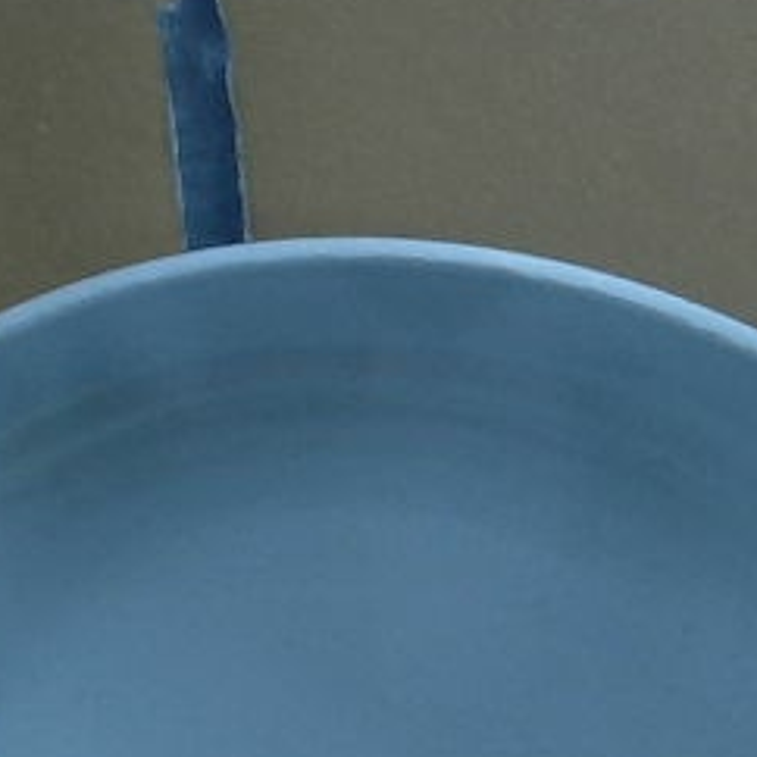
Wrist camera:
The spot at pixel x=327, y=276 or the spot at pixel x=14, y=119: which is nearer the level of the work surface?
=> The spot at pixel x=14, y=119.
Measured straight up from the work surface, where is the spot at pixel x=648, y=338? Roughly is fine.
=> 2 cm.
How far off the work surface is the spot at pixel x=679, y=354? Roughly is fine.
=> 2 cm.
